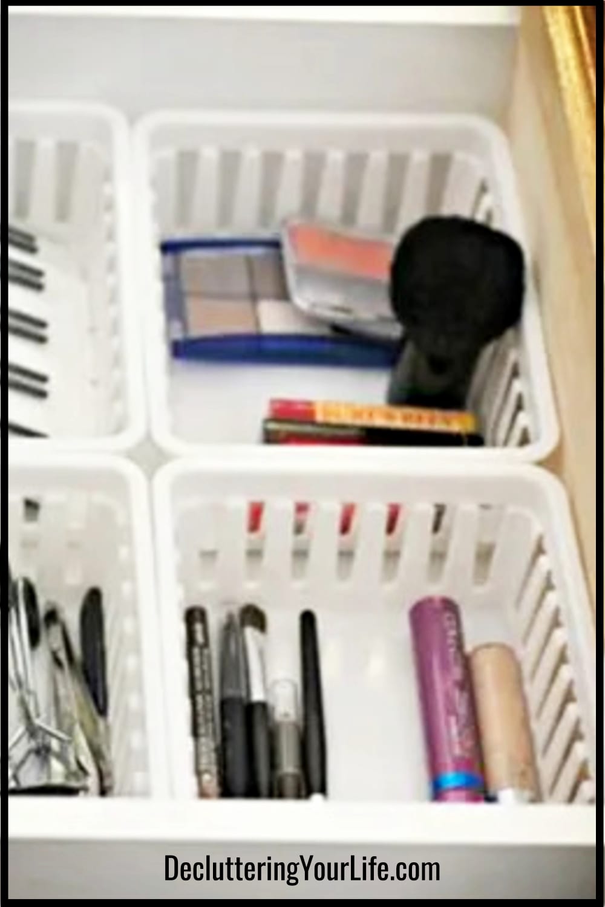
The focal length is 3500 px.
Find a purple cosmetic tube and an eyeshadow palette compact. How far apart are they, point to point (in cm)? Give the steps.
Purple cosmetic tube: at (446, 702), depth ~ 137.1 cm
Eyeshadow palette compact: at (252, 309), depth ~ 149.5 cm
Offset in the image plane ~ 17.7 cm
Depth offset = 149.5 - 137.1 = 12.4 cm
Straight-line distance = sqrt(offset in the image plane**2 + depth offset**2) = sqrt(17.7**2 + 12.4**2) = 21.6 cm
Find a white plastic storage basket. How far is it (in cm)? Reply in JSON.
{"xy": [369, 618], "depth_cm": 142.6}
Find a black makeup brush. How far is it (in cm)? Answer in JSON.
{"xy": [450, 306], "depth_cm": 141.2}
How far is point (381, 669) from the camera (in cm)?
140.8
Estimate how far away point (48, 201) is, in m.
1.520
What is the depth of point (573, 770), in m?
1.342
